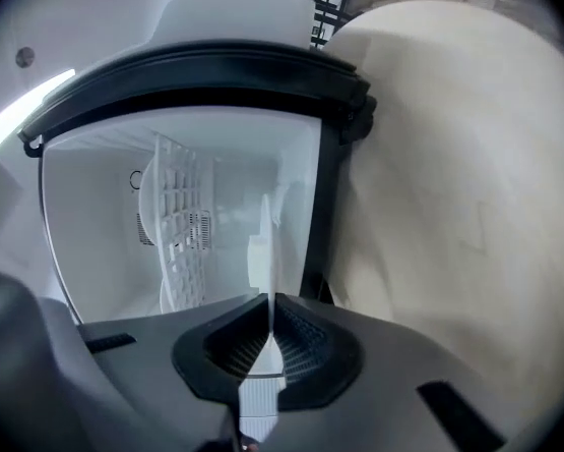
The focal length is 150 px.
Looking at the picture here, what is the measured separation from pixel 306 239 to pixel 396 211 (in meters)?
0.086

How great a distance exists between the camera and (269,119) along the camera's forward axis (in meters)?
0.123

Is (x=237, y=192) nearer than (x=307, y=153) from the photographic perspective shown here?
No

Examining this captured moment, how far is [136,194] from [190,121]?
1.041ft

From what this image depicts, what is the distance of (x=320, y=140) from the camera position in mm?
133

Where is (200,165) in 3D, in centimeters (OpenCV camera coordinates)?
(-16.9, -12.6, 28.3)

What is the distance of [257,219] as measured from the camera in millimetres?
350

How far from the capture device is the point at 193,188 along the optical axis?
10.40 inches

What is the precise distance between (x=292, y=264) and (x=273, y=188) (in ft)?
0.665

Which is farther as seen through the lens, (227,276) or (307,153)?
(227,276)

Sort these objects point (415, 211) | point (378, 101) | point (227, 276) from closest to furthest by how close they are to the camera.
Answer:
point (415, 211) → point (378, 101) → point (227, 276)

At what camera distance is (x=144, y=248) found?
322mm

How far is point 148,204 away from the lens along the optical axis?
0.487ft

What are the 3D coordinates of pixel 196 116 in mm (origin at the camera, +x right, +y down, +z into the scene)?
(-77, -100, 111)

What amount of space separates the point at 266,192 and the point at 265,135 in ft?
0.588

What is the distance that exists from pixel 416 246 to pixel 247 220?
12.37 inches

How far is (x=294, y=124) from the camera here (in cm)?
12.9

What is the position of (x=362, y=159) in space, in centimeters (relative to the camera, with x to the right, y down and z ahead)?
(8.3, -6.7, 14.0)

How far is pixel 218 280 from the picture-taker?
1.231 ft

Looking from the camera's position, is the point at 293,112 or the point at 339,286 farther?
the point at 339,286

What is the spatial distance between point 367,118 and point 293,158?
0.323 feet

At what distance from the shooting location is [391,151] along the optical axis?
0.340 feet

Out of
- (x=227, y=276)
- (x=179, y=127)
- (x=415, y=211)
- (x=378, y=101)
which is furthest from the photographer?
(x=227, y=276)
